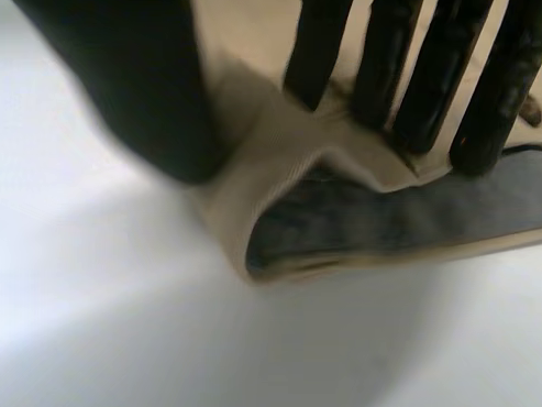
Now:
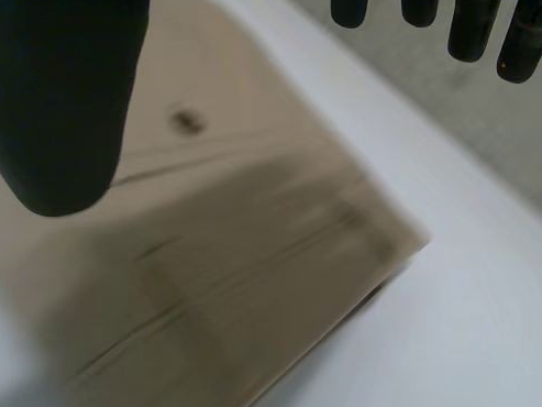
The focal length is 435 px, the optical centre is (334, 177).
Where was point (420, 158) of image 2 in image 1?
out of view
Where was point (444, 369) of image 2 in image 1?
out of view
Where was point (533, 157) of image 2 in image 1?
out of view
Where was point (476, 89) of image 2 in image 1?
out of view
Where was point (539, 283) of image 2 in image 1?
out of view
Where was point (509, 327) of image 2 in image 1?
out of view
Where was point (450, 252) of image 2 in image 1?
out of view
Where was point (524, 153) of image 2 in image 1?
out of view
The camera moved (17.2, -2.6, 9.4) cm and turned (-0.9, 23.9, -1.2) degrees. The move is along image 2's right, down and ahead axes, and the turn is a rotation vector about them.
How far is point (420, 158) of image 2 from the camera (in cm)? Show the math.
Match in image 1: out of view, so can't triangulate
Depth ≈ 49.7 cm
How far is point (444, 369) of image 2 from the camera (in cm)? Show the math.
Match in image 1: out of view, so can't triangulate
Depth ≈ 25.4 cm
